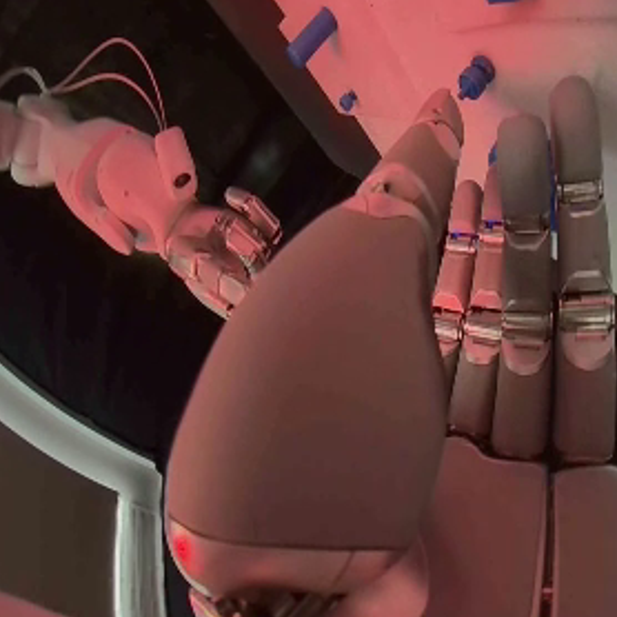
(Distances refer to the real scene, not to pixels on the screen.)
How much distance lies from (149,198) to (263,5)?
218 mm

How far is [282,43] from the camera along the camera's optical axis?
0.334 metres

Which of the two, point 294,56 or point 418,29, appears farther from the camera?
point 294,56

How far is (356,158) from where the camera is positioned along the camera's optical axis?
0.490 m

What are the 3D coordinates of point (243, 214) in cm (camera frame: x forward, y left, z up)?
(29.4, 6.7, 7.3)

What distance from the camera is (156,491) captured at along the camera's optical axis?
172.9cm

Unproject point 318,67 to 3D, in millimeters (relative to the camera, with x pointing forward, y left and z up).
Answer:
(263, -1, 191)

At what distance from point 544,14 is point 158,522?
211.3cm

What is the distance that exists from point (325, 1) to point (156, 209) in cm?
23.7

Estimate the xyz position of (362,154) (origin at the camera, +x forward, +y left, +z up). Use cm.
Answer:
(43.6, -8.0, 19.2)

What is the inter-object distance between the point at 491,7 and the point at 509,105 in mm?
54

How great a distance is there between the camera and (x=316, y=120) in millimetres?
519

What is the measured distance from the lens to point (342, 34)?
0.183 metres

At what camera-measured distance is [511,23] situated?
0.080 m

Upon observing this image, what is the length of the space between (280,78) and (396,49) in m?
0.394

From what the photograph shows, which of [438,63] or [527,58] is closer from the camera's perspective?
[527,58]

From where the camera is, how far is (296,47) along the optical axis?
0.578 feet

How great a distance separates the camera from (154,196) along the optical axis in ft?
0.983

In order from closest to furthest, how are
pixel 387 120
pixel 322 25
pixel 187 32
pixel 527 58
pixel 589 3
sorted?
pixel 589 3
pixel 527 58
pixel 322 25
pixel 387 120
pixel 187 32

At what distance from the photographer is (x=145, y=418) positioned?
1.645 metres

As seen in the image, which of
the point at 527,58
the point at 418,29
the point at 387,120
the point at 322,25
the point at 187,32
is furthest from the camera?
the point at 187,32

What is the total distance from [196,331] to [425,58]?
3.933ft
